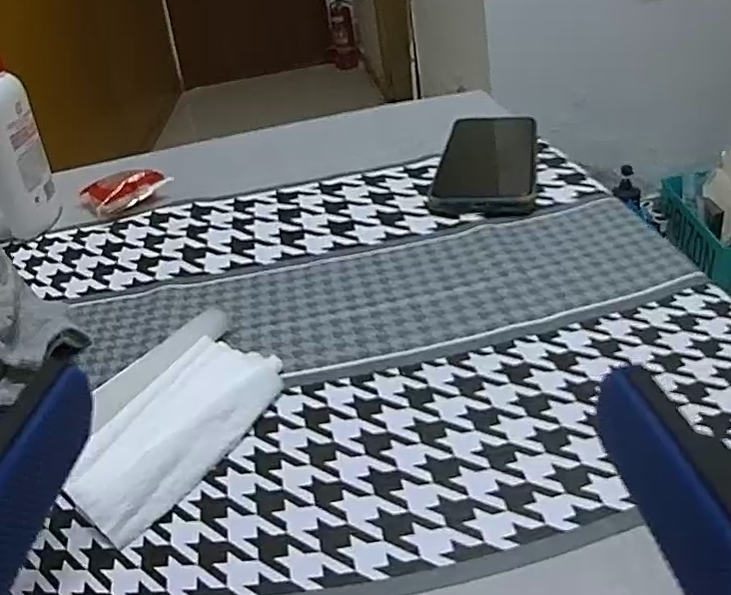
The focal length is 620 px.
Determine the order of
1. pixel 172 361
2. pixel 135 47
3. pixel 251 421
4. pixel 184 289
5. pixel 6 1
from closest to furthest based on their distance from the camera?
pixel 251 421
pixel 172 361
pixel 184 289
pixel 6 1
pixel 135 47

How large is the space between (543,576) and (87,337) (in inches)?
11.34

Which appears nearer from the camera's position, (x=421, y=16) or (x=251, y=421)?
(x=251, y=421)

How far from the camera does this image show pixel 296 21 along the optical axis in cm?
365.0

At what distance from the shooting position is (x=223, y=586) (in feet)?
0.702

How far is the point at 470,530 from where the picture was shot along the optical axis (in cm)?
22.4

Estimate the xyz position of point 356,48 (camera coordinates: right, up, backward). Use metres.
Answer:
(-0.054, 1.555, -3.626)

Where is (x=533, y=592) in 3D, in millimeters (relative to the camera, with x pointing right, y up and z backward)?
(60, -108, -197)

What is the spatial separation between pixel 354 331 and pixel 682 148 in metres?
1.577

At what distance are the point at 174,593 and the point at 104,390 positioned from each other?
128mm

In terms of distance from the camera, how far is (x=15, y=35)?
1458 millimetres

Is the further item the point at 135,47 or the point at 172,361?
the point at 135,47

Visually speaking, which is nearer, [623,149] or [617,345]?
[617,345]

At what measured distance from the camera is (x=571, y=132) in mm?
1479

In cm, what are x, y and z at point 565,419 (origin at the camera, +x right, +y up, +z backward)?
(8.9, -5.7, -26.2)

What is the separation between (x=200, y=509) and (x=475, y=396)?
13.4 cm

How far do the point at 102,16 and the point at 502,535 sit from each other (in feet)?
8.814

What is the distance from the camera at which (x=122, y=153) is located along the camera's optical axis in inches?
95.22

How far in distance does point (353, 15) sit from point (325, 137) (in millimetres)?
3340

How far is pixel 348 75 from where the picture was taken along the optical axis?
3516 mm

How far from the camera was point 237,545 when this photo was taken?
230 mm

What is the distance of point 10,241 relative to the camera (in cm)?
49.1

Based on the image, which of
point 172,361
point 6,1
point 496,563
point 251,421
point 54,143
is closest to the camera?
point 496,563
